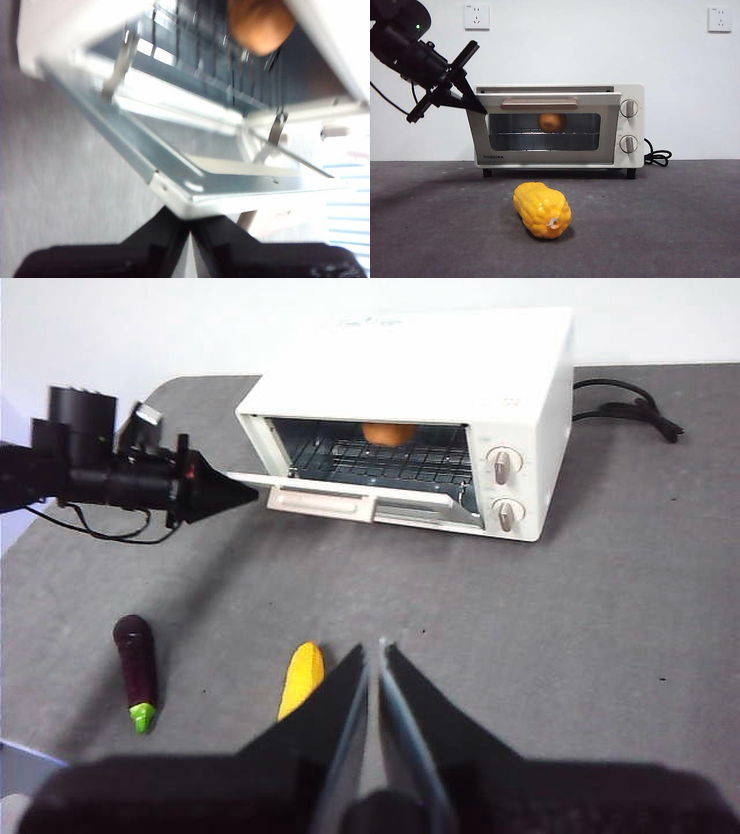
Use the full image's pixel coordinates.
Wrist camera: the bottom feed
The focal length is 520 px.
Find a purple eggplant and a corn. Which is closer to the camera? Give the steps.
Purple eggplant: at (135, 671), depth ≈ 63.9 cm
Corn: at (301, 678), depth ≈ 57.1 cm
Depths: 57.1 < 63.9
Closer to the camera: corn
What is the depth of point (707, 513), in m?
0.62
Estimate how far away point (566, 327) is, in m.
0.58
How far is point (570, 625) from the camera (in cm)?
57.7
